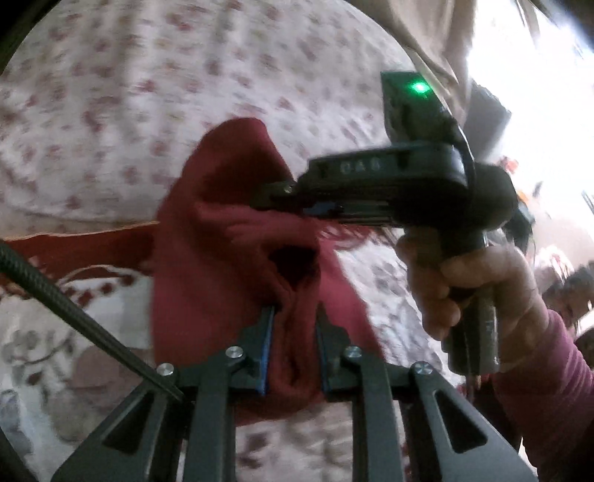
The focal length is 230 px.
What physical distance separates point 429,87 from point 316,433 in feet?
0.913

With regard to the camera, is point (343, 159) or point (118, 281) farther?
point (118, 281)

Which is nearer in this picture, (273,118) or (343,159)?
(343,159)

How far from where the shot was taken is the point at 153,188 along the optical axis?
296mm

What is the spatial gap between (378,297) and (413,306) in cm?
6.3

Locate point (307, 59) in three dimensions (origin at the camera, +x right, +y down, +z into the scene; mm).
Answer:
(28, -387, 349)

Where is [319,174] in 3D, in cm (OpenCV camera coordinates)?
(1.1, -3.3, 9.6)

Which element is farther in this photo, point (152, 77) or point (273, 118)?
point (273, 118)

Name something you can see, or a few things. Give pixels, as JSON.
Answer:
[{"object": "floral bedspread", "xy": [111, 92]}, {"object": "dark red garment", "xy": [230, 267]}]

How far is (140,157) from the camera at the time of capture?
0.875 ft

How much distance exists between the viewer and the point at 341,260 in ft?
1.166

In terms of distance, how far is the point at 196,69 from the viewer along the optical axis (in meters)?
0.262

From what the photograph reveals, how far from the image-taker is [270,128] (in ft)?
1.210

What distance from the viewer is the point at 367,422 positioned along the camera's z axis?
0.045m

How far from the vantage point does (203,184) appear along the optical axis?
0.507ft

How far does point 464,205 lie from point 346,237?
13.16 inches

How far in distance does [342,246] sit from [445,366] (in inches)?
10.22

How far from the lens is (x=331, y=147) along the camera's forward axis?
44.3cm
